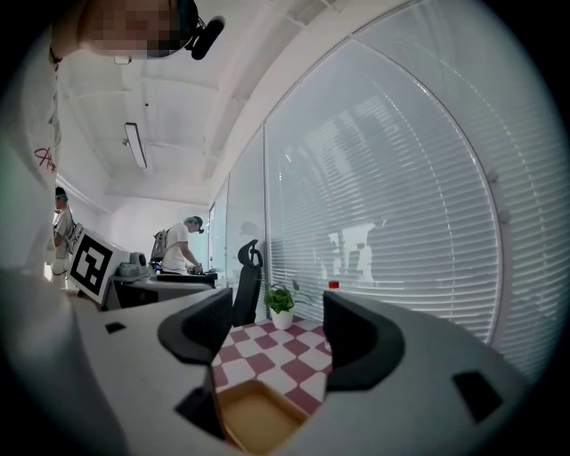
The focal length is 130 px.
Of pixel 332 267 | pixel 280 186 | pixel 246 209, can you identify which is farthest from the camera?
pixel 246 209

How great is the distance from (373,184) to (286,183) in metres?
0.514

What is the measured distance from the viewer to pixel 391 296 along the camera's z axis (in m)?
0.335

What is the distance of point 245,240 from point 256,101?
5.855 ft

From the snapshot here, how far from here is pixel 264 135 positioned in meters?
1.125

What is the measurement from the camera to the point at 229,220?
1725mm

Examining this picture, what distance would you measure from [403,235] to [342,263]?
0.812 feet

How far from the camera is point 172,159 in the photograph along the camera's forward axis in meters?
2.461

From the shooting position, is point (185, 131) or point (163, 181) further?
point (163, 181)

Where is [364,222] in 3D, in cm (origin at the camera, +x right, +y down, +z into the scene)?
(31.0, -1.5, 44.2)

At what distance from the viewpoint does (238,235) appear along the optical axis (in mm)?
1405

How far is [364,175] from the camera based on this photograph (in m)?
0.443

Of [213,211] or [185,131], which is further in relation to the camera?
[213,211]

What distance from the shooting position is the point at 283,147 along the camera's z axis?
0.866 meters

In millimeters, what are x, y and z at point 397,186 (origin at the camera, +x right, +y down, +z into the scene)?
(388, -131, 349)

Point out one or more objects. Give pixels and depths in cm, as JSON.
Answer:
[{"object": "desk", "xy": [169, 292], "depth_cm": 10.0}]

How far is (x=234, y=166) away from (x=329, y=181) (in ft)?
5.291

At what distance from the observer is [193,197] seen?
3.284 meters
